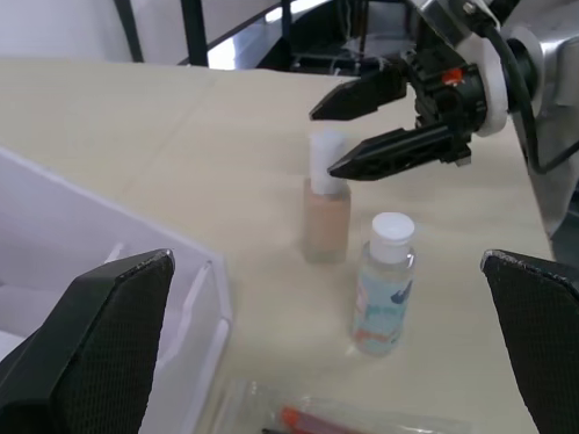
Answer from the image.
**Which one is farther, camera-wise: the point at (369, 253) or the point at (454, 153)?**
point at (454, 153)

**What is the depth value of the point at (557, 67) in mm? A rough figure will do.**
300

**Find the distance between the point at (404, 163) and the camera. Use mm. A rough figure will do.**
302

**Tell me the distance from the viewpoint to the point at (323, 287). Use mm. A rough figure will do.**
349

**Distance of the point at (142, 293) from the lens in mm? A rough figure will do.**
82

